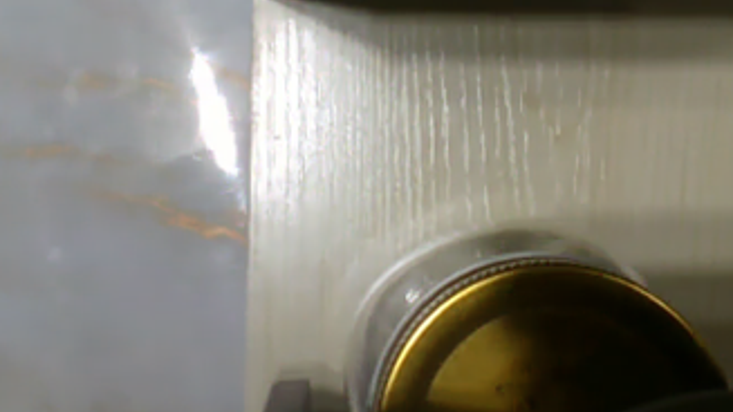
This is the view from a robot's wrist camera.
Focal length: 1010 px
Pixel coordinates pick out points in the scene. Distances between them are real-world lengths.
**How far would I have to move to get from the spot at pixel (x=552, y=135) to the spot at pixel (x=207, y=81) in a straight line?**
18 centimetres

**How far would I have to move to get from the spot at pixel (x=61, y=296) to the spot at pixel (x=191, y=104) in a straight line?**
10 centimetres

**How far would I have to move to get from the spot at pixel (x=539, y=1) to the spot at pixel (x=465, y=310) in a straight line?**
12 centimetres

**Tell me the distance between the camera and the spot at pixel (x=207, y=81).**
42 centimetres

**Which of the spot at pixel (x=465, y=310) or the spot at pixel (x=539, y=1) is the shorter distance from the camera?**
The spot at pixel (x=465, y=310)

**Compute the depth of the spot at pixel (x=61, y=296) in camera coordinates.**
42 centimetres

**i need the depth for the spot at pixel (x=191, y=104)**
42 centimetres

